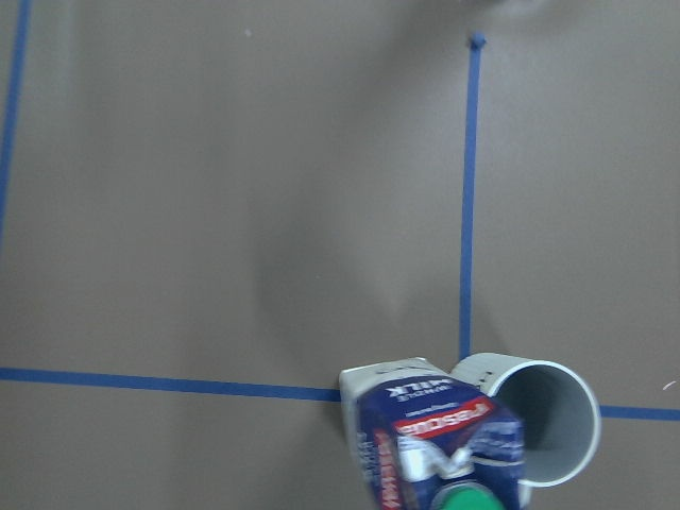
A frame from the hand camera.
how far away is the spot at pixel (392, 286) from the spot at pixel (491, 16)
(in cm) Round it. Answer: About 27 centimeters apart.
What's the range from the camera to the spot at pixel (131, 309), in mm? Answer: Around 406 millimeters.
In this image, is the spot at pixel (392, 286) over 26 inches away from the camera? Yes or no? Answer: no
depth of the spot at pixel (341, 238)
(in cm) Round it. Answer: Maybe 43 centimeters.
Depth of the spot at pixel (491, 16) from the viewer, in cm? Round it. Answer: The camera is 46 centimeters from the spot at pixel (491, 16).
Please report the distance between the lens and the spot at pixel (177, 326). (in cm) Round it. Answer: Somewhere near 41 centimeters.
